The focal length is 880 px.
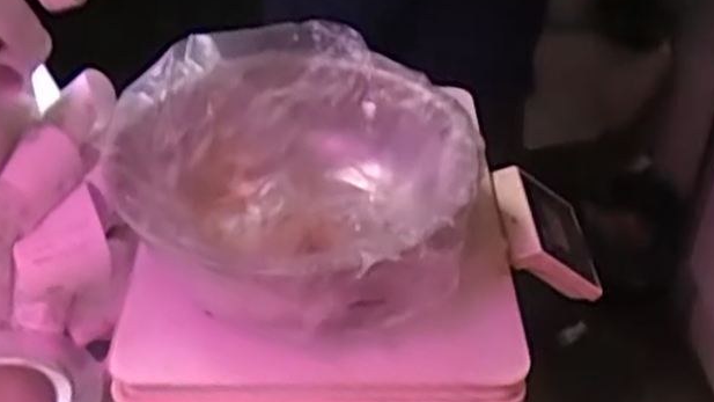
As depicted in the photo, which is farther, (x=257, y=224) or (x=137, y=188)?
(x=257, y=224)

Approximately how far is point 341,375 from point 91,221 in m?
0.193

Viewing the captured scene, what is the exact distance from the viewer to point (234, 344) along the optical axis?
0.523m

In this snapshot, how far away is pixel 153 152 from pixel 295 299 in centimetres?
18.0

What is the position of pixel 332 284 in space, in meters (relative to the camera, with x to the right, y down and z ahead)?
(-0.014, 0.047, 0.494)

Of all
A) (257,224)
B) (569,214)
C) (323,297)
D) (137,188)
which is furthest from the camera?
(569,214)

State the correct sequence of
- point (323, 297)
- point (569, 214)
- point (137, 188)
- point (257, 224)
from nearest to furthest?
point (323, 297) < point (137, 188) < point (257, 224) < point (569, 214)

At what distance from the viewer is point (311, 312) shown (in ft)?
1.651

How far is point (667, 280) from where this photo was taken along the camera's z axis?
6.308 ft

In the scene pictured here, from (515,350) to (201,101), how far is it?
0.287 meters

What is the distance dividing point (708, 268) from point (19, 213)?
138.0 centimetres

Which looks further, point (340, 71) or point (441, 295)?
point (340, 71)

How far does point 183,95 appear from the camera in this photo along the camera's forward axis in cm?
63.7

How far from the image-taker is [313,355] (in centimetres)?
52.5

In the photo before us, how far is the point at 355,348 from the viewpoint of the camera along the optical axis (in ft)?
1.720

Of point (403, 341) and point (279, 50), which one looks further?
point (279, 50)

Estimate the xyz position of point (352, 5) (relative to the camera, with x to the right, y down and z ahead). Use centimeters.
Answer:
(-0.8, -32.7, 148.3)

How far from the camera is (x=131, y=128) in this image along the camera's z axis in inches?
23.55

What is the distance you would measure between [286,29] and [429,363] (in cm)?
27.9

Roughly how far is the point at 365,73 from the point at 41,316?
0.289 m

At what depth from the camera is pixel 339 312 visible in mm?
508

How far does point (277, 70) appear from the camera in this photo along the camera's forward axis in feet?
2.222

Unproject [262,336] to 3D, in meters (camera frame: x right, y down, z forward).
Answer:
(-0.056, 0.079, 0.518)
